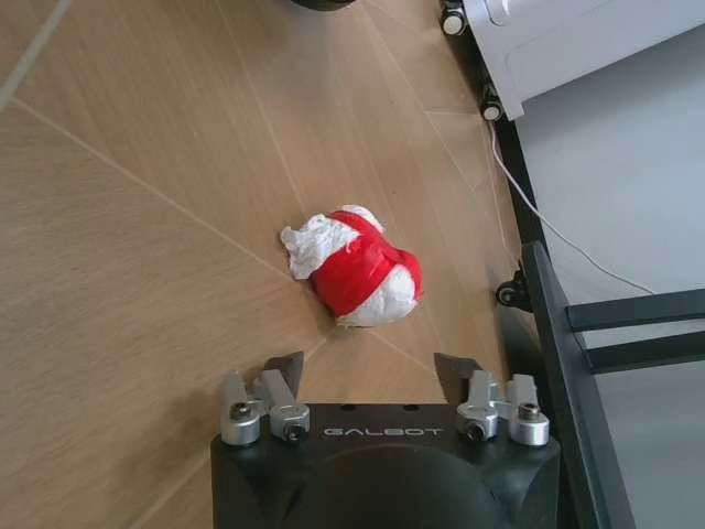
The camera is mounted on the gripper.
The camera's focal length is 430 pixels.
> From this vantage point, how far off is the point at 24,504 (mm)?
Depth: 122 mm.
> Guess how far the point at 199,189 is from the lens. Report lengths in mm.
It's 209 mm away.
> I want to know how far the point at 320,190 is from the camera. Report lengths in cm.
Roughly 31.0 cm from the viewpoint.
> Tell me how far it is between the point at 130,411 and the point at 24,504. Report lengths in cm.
Roughly 3.8 cm in a straight line.
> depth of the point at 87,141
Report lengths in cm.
The depth is 16.5 cm.
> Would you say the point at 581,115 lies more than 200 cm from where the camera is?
nope
